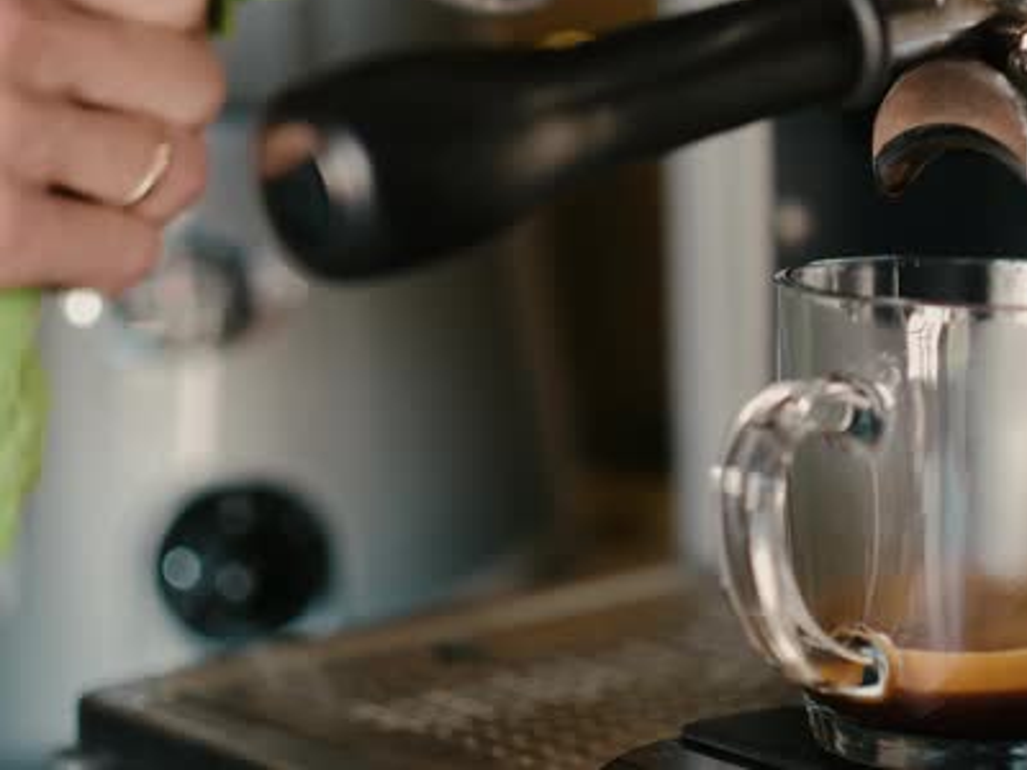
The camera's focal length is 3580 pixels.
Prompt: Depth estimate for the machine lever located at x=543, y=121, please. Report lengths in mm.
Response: About 630 mm.

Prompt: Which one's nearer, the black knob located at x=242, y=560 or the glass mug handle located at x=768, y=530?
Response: the glass mug handle

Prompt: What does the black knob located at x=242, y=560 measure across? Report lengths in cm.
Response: roughly 4.5 cm

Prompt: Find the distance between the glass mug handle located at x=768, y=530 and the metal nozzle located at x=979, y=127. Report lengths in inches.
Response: It comes to 3.5 in.

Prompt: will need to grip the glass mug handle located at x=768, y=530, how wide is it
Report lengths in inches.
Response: My estimate is 1.3 in.

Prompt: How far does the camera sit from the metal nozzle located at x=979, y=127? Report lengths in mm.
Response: Roughly 699 mm.

